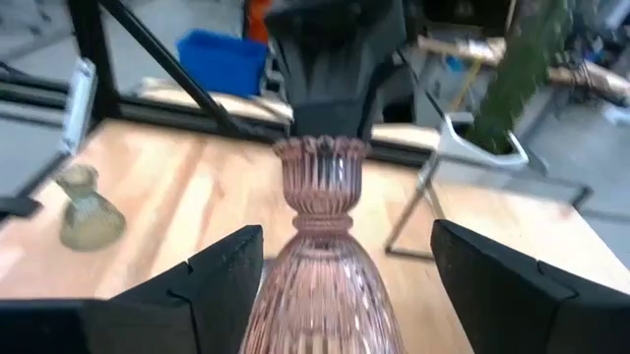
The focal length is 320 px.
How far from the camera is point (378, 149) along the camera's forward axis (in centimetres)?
67.7

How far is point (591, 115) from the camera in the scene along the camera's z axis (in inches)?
164.32

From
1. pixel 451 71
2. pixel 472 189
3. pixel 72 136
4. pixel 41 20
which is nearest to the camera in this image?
pixel 472 189

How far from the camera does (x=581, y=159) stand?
9.950 ft

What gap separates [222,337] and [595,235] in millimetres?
466

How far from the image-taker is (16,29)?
2436 mm

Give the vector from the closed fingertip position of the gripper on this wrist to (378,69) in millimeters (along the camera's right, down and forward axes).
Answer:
(17, -68, 32)

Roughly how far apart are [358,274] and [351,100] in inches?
2.72

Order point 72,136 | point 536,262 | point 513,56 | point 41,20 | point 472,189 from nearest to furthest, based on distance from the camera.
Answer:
point 536,262 < point 472,189 < point 513,56 < point 72,136 < point 41,20

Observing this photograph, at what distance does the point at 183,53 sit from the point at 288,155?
219.2 centimetres

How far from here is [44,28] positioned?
257.2cm

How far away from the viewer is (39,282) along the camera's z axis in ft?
1.11

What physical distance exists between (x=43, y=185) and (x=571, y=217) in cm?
69.5

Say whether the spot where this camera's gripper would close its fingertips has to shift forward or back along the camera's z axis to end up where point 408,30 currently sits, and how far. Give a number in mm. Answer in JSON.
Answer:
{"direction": "forward", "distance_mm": 29}

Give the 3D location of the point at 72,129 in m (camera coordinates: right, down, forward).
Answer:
(-0.385, -0.082, 0.498)

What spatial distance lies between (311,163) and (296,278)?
4.1 centimetres

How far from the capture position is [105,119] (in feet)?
1.88

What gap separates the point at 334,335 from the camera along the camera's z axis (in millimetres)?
100

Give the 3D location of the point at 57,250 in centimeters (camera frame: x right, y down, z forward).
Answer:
(-30.3, 8.1, 36.9)

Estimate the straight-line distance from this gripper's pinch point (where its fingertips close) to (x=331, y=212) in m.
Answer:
0.01

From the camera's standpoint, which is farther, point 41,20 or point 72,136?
point 41,20

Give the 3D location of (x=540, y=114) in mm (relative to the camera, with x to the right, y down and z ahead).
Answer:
(1955, -582, 2757)

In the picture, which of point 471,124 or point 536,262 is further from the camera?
point 471,124

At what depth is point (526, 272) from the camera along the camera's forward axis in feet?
0.22

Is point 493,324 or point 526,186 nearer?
point 493,324

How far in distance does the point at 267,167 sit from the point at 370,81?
0.45 m

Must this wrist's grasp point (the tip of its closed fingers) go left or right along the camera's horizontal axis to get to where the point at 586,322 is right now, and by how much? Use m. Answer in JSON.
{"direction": "right", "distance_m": 0.034}
